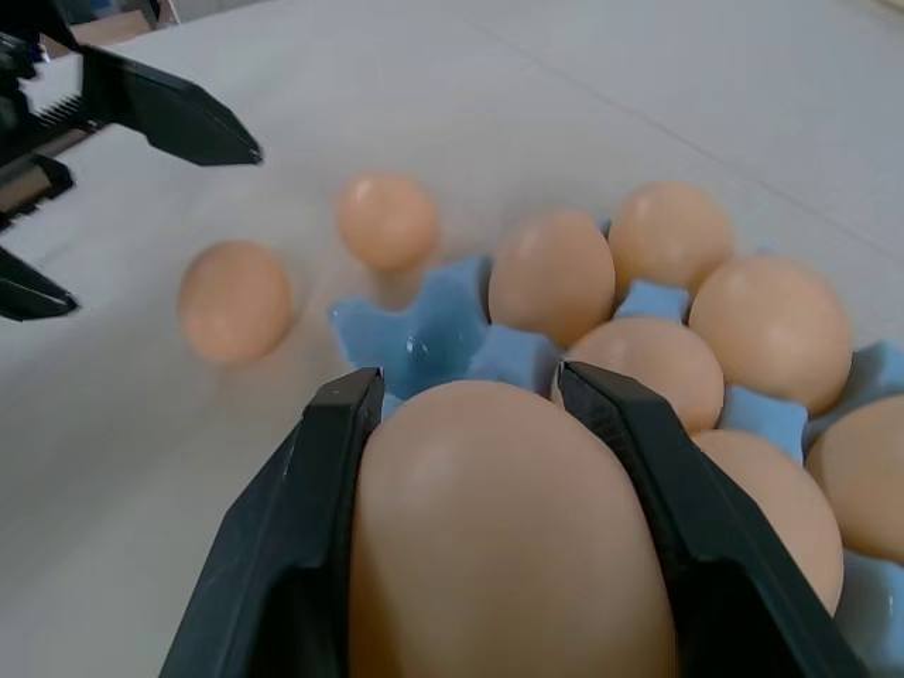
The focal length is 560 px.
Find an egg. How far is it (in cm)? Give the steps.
Pixel: (503, 554)
Edges: (353, 529), (647, 529)
Span in the image = 647 - 353 = 294 px
Physical span ≈ 3.4 cm
Distance from the camera = focal length * physical span / span in the image = 560 * 3.4 / 294 = 6.5 cm
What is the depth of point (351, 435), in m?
0.074
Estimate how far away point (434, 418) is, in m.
0.075
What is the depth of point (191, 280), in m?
0.194
